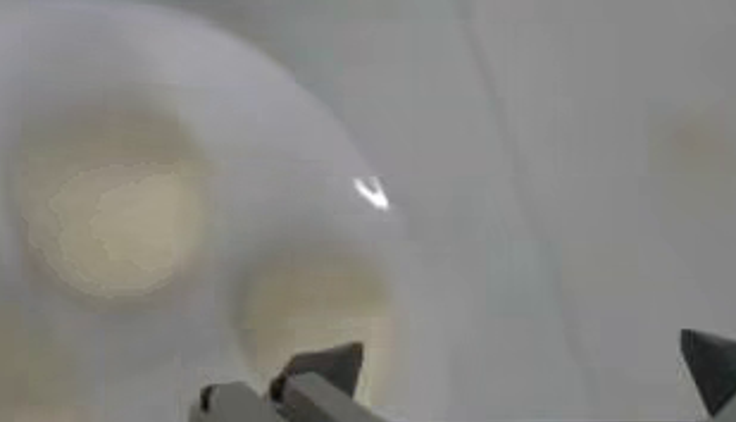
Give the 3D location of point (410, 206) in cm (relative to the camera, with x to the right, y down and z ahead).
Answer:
(2.9, -0.3, 50.1)

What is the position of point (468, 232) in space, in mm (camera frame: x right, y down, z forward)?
(70, 14, 538)

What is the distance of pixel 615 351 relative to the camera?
589 mm

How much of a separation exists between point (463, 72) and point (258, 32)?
19.2 centimetres

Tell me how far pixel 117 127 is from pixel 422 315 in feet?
0.614

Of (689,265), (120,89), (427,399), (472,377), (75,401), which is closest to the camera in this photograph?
(75,401)

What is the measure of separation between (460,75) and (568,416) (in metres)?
0.263

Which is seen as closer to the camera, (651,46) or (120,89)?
(120,89)

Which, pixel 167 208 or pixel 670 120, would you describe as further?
pixel 670 120

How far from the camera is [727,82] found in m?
0.507

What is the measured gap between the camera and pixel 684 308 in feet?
1.806

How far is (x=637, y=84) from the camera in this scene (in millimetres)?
547

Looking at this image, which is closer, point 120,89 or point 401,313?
point 120,89

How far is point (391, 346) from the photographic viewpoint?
16.83 inches

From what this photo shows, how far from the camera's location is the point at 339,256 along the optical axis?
424 mm

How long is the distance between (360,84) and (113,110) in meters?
0.182

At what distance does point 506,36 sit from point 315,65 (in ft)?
0.641

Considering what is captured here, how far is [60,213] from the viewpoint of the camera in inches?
13.23

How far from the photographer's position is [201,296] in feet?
1.218

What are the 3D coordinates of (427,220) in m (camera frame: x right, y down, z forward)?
(0.040, 0.006, 0.509)

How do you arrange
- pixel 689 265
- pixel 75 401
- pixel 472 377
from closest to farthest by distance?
1. pixel 75 401
2. pixel 472 377
3. pixel 689 265

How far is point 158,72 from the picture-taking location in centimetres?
36.8

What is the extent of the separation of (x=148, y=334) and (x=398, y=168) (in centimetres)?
20.6
